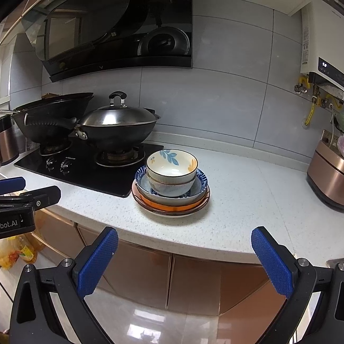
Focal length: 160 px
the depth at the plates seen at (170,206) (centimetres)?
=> approximately 32.3 cm
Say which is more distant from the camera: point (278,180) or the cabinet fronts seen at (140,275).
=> point (278,180)
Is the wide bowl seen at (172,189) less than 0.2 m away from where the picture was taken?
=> no
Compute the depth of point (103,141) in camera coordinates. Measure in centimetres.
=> approximately 44.4 cm
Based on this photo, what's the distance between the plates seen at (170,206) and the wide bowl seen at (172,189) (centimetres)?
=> approximately 3.5 cm
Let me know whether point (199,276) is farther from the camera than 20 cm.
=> yes
